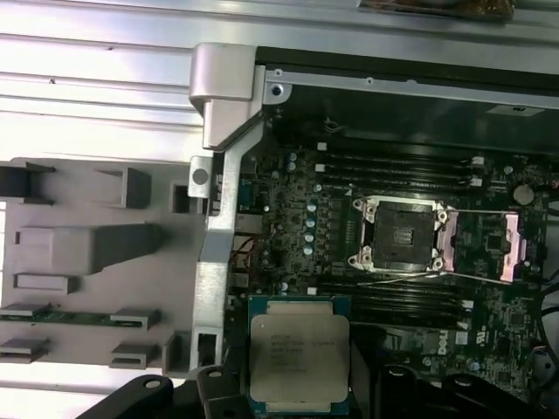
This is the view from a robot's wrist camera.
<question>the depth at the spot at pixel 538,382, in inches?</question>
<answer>14 inches.</answer>
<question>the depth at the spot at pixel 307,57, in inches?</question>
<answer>7 inches.</answer>
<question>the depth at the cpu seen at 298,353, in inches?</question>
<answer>6 inches.</answer>
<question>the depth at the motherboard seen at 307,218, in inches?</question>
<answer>13 inches.</answer>
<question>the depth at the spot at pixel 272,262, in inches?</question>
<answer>13 inches.</answer>
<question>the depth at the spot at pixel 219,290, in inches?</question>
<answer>7 inches.</answer>
